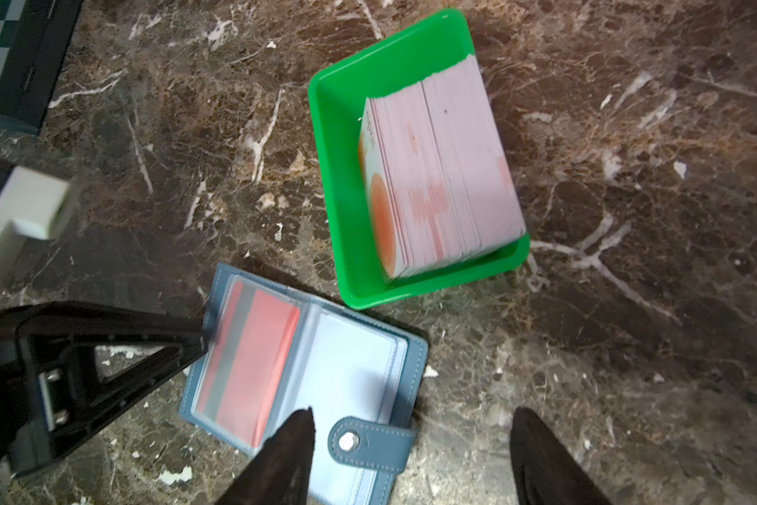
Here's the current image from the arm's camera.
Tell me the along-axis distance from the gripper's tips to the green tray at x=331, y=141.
12.8 cm

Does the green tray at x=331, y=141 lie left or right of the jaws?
left

